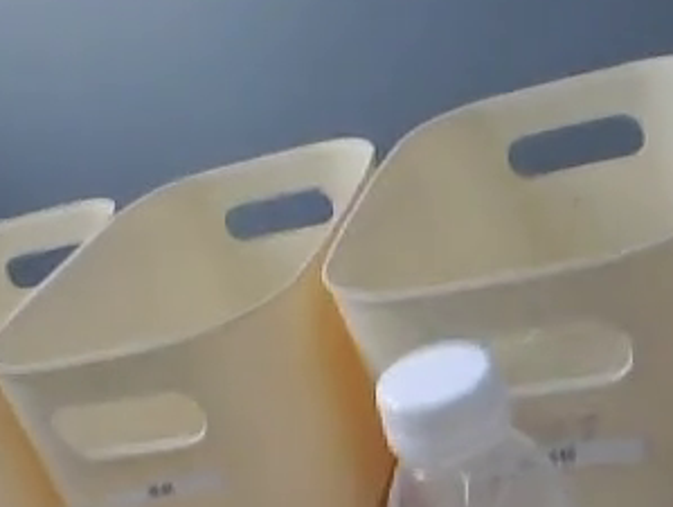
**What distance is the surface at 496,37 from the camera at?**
99.2 cm.

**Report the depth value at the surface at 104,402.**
49.9 cm.

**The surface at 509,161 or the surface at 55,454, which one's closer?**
The surface at 55,454.

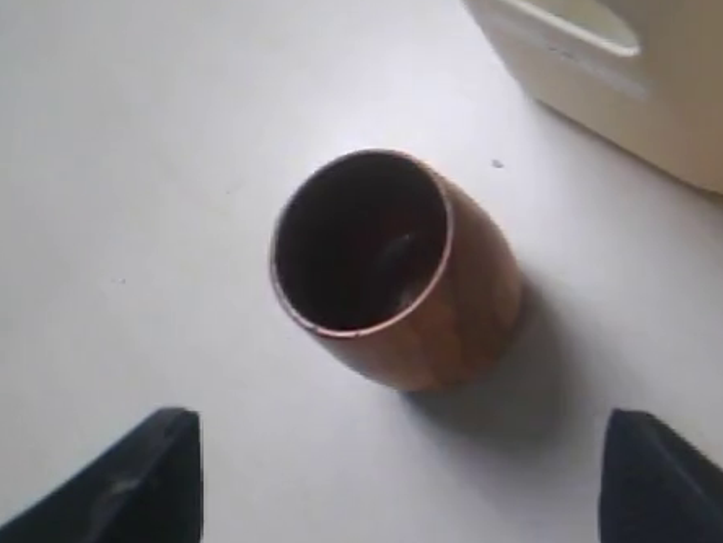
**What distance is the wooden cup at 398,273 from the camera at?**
32.2 cm.

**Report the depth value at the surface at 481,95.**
35.5 cm.

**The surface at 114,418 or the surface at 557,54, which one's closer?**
The surface at 557,54.

